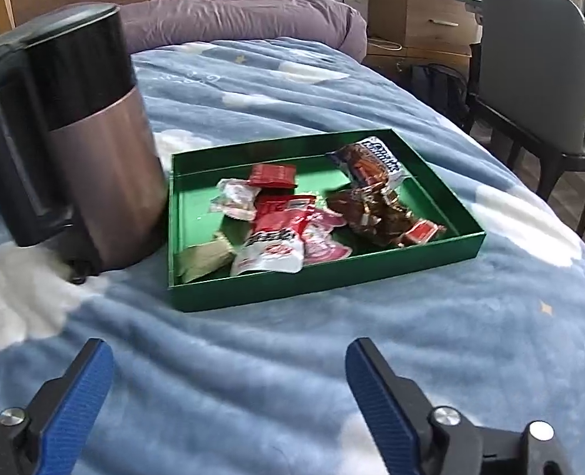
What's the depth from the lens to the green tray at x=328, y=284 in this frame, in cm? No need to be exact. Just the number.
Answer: 30
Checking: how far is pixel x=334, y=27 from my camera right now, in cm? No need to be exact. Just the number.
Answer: 116
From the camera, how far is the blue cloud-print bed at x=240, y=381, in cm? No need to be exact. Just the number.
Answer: 23
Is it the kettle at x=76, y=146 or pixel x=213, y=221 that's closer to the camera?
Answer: kettle at x=76, y=146
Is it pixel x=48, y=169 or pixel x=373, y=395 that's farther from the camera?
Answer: pixel x=48, y=169
